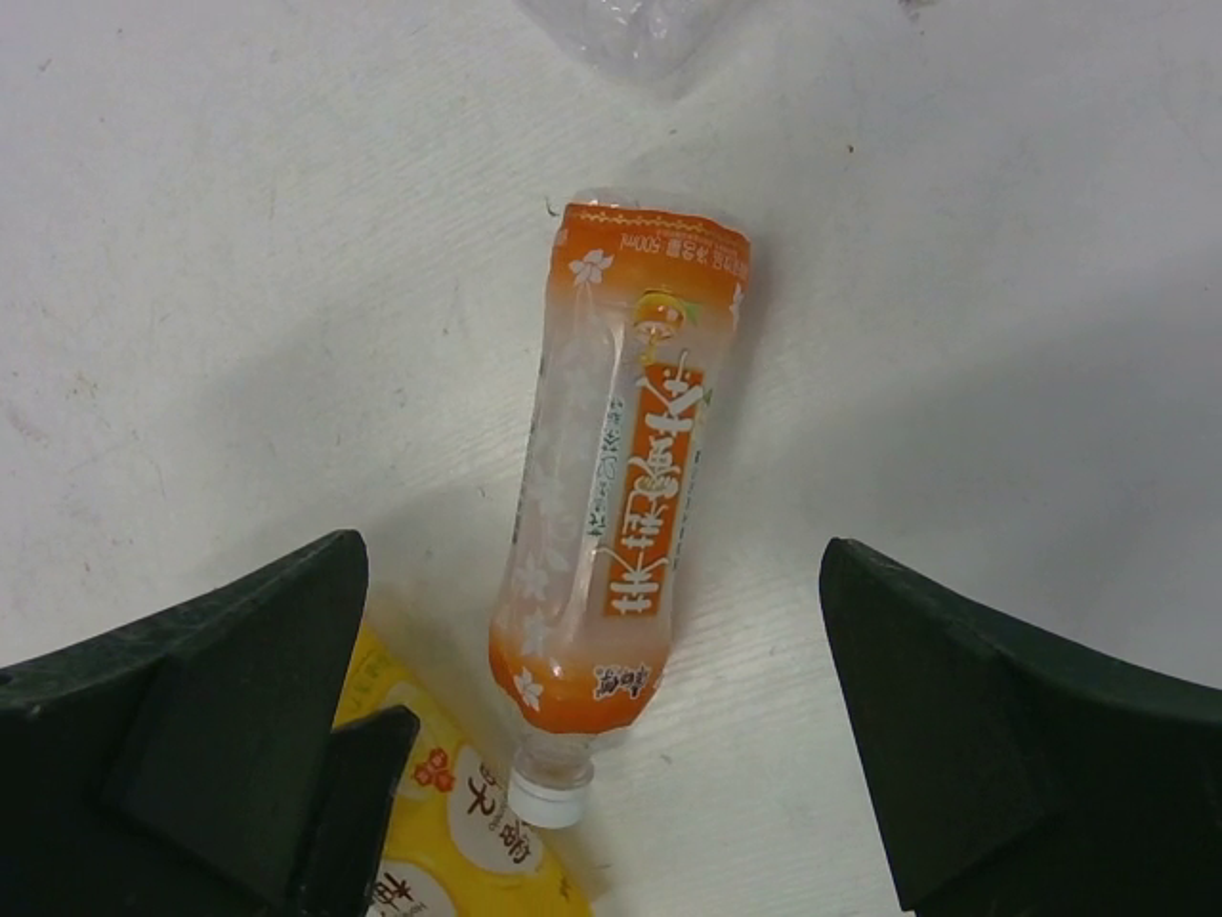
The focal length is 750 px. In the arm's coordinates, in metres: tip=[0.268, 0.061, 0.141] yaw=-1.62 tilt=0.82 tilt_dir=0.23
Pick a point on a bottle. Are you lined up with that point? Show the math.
Bottle: pixel (646, 285)
Where the gripper would land if it went straight down: (680, 490)
Gap right in the picture ~ -0.008 m
Gap up in the picture ~ 0.062 m
Picture right, in the arm's axes = (cos(yaw), sin(yaw)) = (cos(-1.62), sin(-1.62)) = (-0.049, -0.999)
Picture up, in the arm's axes = (-sin(yaw), cos(yaw)) = (0.999, -0.049)
Move = gap right * picture right + gap up * picture up = -0.008 * (-0.049, -0.999) + 0.062 * (0.999, -0.049) = (0.062, 0.005) m
New position = tip + move = (0.268, 0.061) + (0.062, 0.005) = (0.330, 0.066) m
Length of the move = sqrt(0.062**2 + 0.005**2) = 0.062 m
Lined up (within 0.02 m)? 0.062 >= 0.02, so no
